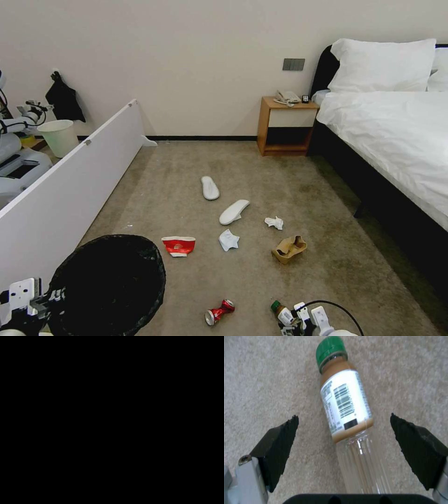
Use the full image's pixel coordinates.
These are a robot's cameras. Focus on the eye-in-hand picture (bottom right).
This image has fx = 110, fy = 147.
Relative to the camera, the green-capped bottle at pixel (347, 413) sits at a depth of 5 inches.
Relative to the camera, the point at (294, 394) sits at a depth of 7 inches.
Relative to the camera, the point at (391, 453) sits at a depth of 7 inches.
